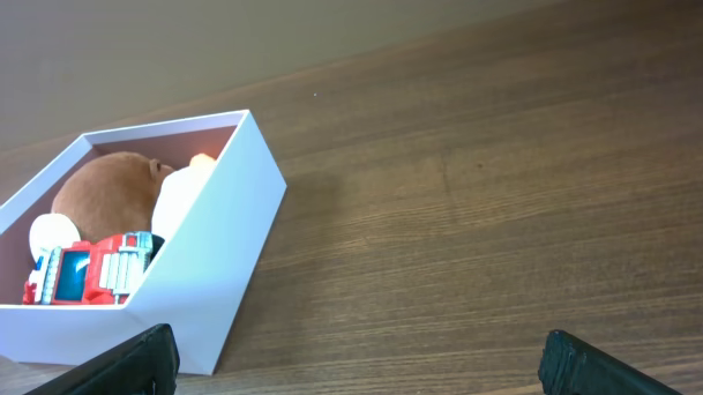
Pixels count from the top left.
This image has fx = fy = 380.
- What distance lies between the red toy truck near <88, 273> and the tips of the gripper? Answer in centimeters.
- 21.5 centimeters
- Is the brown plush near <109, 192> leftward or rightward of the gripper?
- Left
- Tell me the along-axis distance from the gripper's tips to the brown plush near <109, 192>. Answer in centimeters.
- 21.1 centimeters
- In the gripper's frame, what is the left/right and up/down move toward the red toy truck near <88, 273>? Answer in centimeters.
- Left by 17.0 centimeters and down by 6.0 centimeters
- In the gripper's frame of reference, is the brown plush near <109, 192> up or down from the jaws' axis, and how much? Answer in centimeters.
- Down by 4.6 centimeters
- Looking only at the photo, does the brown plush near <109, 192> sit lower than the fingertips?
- No
